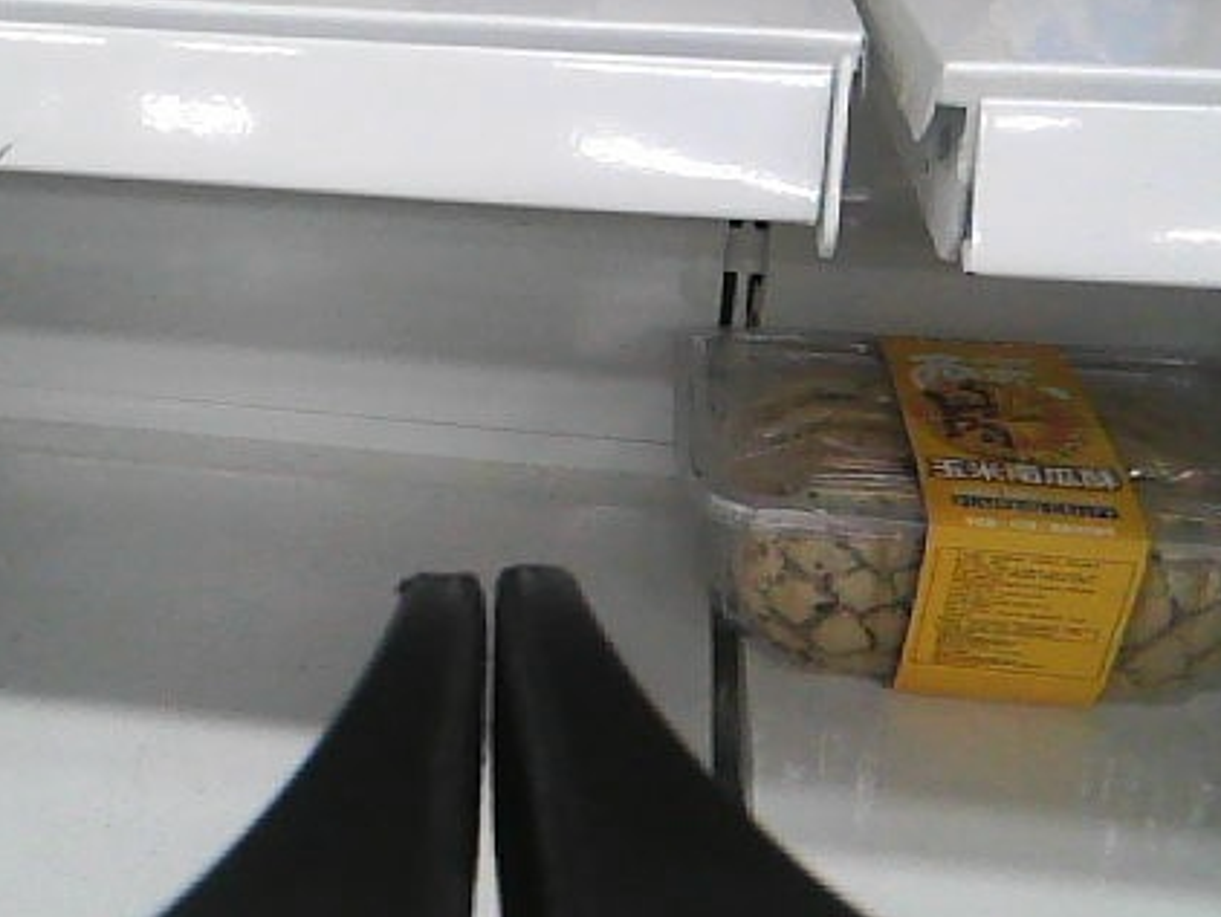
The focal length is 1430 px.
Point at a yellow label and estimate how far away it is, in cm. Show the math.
Pixel: (1037, 545)
Opposite edges: (930, 524), (1144, 516)
Apparent size = √((1144 − 930)² + (524 − 516)²) = 214 px
True size ≈ 7.3 cm
Distance = focal length × true size ÷ apparent size = 1430 × 7.3 ÷ 214 = 48.8 cm
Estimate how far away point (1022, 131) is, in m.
0.23
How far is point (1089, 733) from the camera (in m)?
0.53
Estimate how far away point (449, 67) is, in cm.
26.2
